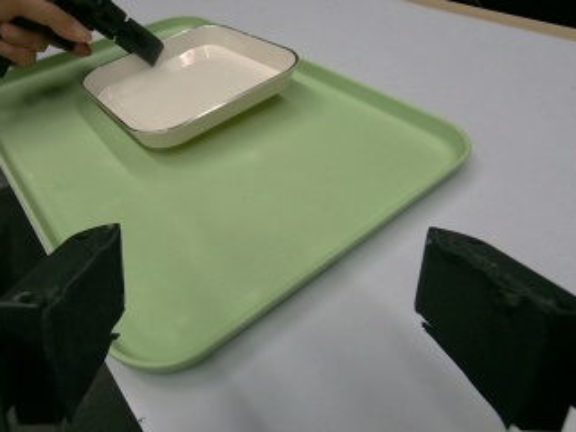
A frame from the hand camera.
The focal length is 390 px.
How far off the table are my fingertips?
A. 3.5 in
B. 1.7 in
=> A
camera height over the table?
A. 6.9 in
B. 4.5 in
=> A
